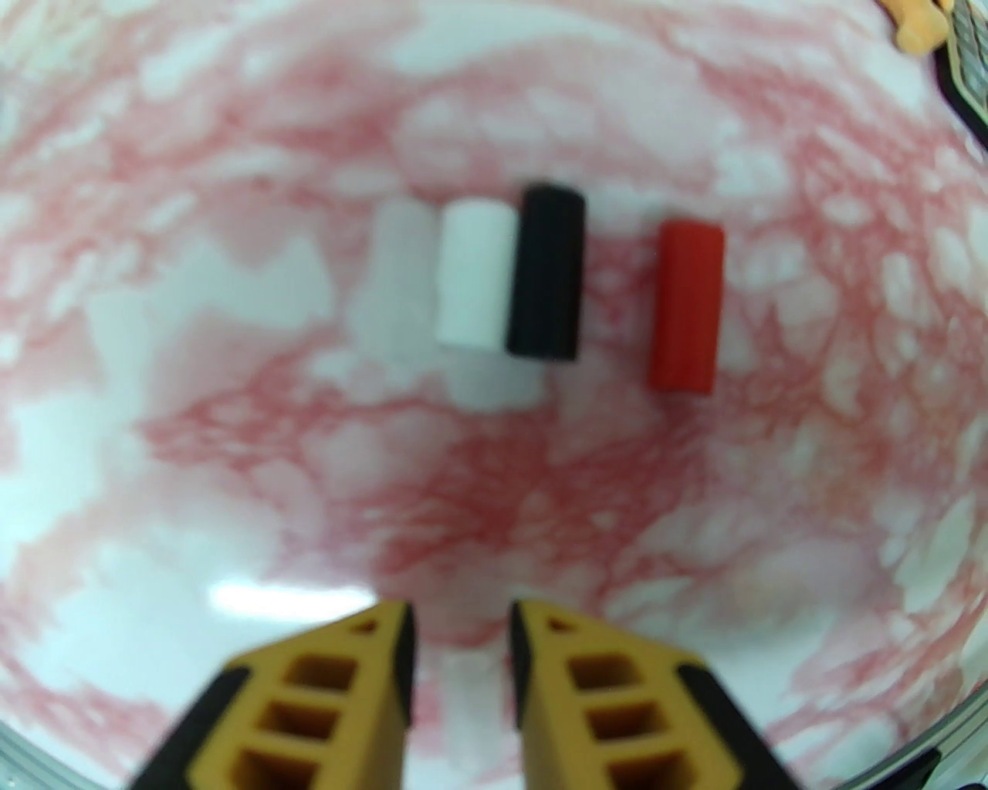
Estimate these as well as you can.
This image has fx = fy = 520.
If the red cap at <685, 307> must leave the photo by the nearest side, which way does it travel, right or left? -> right
Turn this photo 90° to the right: does the white cap at <474, 278> end up below or above the red cap at <685, 307>? -> above
